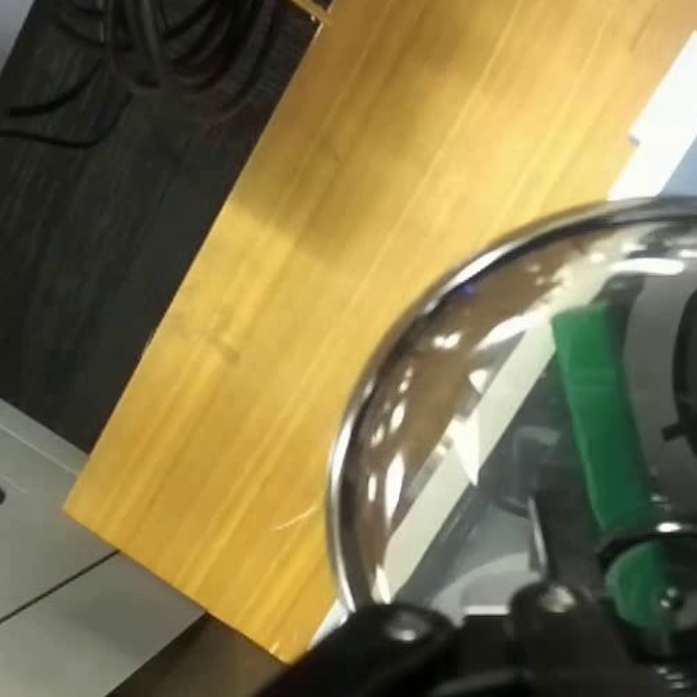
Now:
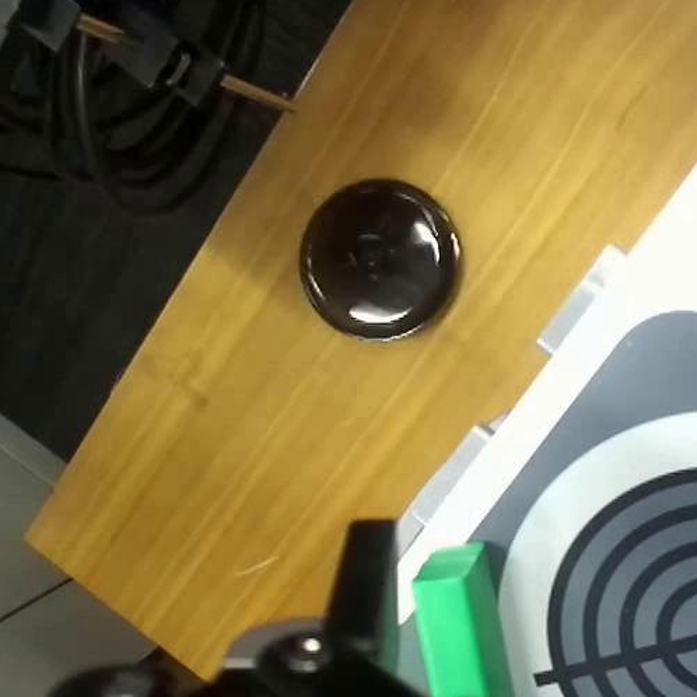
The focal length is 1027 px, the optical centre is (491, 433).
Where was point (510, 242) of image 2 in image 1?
[532, 172]
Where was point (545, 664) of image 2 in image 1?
[672, 417]
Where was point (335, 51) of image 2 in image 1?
out of view
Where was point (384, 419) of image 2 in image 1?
hidden
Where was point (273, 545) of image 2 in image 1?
[312, 495]
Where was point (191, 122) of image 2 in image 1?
[234, 31]
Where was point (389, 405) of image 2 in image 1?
hidden
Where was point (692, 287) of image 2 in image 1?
out of view
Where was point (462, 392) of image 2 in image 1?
hidden
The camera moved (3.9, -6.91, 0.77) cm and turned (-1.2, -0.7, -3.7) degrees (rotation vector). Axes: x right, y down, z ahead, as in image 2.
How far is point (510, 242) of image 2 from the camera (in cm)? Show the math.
In image 1: (532, 172)
Lens distortion: small
With the camera's turn undone = (532, 172) rotated by (1.2, 0.7, 3.7) degrees = (562, 152)
Shift in y = 152 - 242 = -90 px
Pixels from centre = 152 - 433 = -281 px
Depth = (focal length × move down - pixels from centre × move ahead) / shift = (1027 × (-6.91) - (-281) × 0.77) / (-90) = (-7096.57 - (-216.37)) / (-90) = -6880.2 / (-90) = 76.4 cm
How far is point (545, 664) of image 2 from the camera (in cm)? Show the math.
In image 1: (672, 417)
Lens distortion: small
With the camera's turn undone = (672, 417) rotated by (1.2, 0.7, 3.7) degrees = (686, 408)
Shift in y = 408 - 664 = -256 px
Pixels from centre = 408 - 433 = -25 px
Depth = (focal length × move down - pixels from centre × move ahead) / shift = (1027 × (-6.91) - (-25) × 0.77) / (-256) = (-7096.57 - (-19.25)) / (-256) = -7077.32 / (-256) = 27.6 cm
